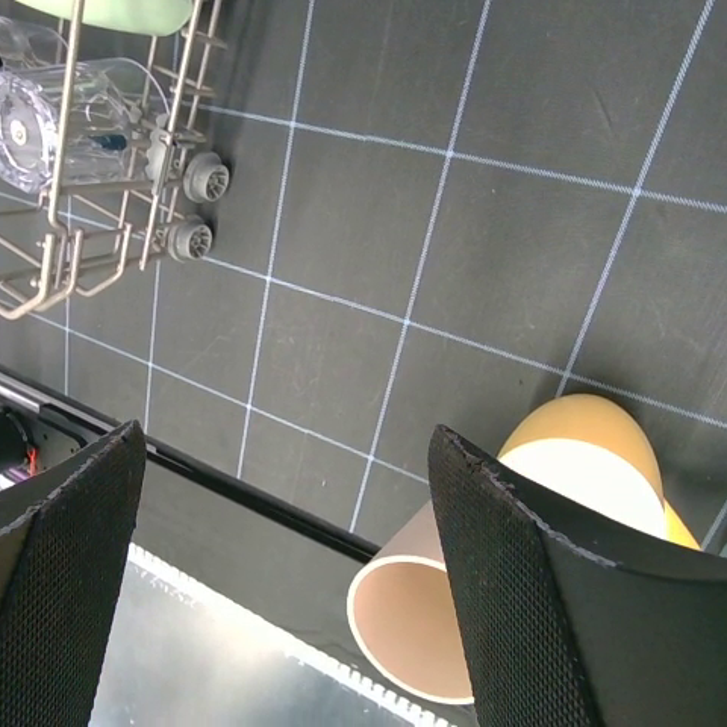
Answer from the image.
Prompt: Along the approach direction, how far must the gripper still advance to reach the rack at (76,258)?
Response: 18.0 centimetres

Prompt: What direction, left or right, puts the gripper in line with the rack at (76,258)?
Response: left

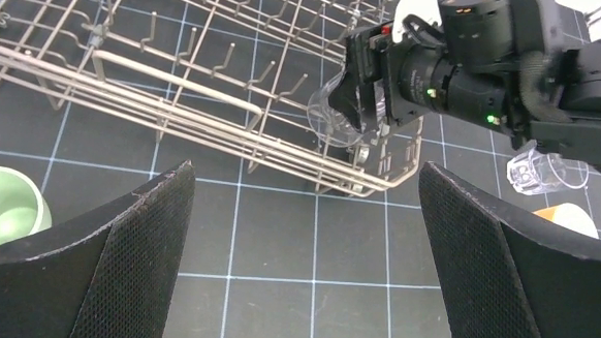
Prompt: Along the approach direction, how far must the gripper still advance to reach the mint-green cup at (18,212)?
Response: 11.3 centimetres

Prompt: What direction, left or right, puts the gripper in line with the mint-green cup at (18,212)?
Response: left

